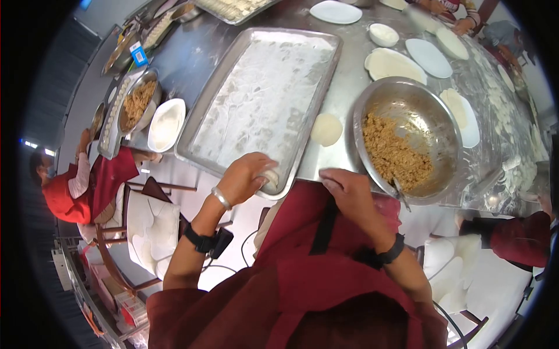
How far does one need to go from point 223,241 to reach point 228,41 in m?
0.670

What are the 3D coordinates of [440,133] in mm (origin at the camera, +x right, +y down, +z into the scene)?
(379, -105, 335)

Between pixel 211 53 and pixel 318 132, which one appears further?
pixel 211 53

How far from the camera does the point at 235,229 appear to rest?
1.040 metres

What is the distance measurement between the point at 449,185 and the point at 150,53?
4.539 ft

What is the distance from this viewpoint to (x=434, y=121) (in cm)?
34.2

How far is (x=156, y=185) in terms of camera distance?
0.682 meters

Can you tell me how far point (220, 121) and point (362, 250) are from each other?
18.47 inches

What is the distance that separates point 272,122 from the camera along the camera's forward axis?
1.404ft

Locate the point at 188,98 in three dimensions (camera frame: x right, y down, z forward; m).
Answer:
(-0.347, -0.254, 0.490)

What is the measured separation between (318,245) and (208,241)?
21.4 cm

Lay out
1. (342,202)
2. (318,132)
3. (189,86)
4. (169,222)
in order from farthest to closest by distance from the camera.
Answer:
(169,222) → (189,86) → (318,132) → (342,202)

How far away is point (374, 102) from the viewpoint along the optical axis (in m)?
0.361

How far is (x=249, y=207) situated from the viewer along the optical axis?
1057 mm

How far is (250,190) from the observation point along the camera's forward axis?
0.326 metres

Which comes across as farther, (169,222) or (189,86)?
(169,222)

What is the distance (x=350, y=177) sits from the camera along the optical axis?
292mm

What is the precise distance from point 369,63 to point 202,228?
564 millimetres

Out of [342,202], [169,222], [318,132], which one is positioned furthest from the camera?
[169,222]

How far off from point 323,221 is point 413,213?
32.05 inches

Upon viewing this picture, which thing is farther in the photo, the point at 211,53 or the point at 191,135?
the point at 211,53

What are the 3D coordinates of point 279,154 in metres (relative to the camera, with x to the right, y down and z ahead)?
(-0.030, -0.047, 0.415)

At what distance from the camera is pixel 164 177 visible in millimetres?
1177
